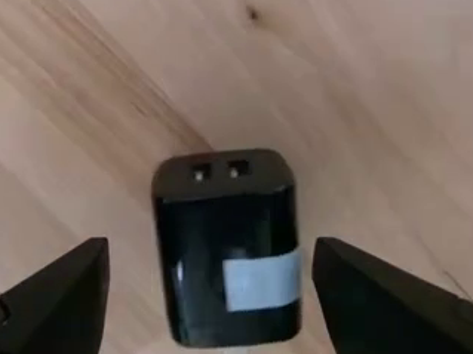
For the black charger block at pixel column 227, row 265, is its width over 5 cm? no
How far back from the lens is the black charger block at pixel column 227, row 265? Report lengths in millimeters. 105 mm
